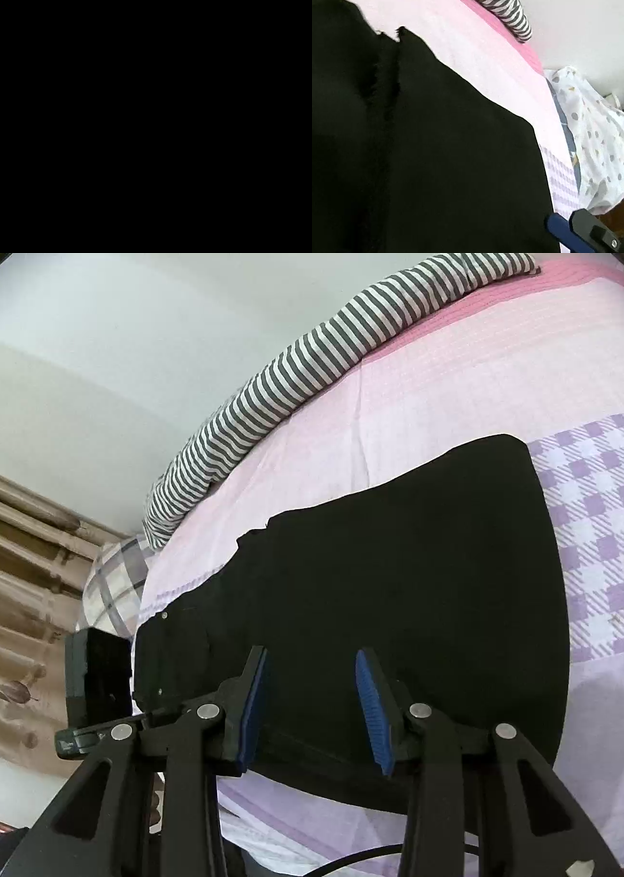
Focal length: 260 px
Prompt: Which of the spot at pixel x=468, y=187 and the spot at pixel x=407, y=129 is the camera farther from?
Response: the spot at pixel x=468, y=187

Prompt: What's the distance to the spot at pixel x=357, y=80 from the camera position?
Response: about 5.7 inches

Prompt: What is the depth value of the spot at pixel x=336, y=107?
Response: about 4.7 inches

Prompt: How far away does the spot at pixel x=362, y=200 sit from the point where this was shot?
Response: about 4.5 inches

